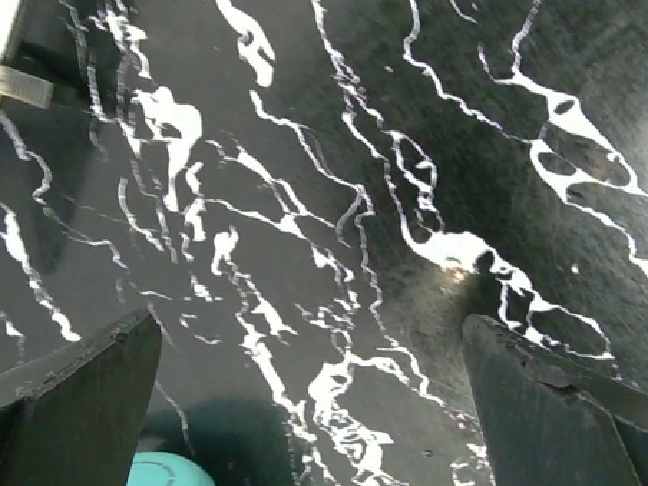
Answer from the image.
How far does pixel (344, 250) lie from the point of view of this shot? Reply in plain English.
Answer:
By my estimate, pixel (344, 250) is 9.2 inches from the camera.
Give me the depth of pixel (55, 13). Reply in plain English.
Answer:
Pixel (55, 13) is at a depth of 11.0 inches.
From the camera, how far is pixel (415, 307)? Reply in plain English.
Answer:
The estimated depth of pixel (415, 307) from the camera is 8.8 inches.
